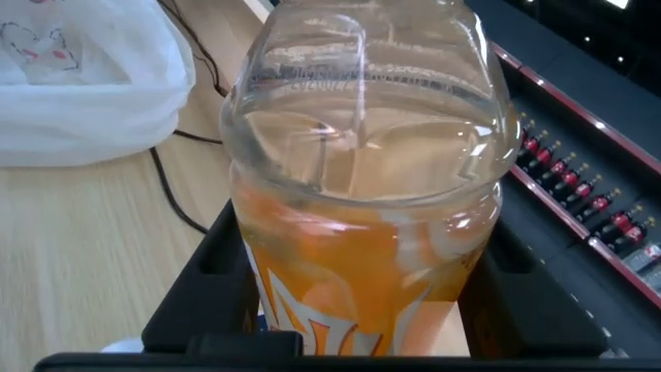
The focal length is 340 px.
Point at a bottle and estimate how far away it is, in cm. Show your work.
Position in the image: (552, 176)
Edges: (542, 185), (575, 155)
Apparent span = √((575 - 542)² + (185 - 155)²) = 45 px
Real span ≈ 20.9 cm
Depth = focal length × real span / apparent span = 340 × 20.9 / 45 = 157.9 cm
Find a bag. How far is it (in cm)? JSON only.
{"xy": [97, 67], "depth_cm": 39.1}
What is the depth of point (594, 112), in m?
1.77
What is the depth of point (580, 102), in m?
1.81
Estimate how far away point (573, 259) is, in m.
1.62
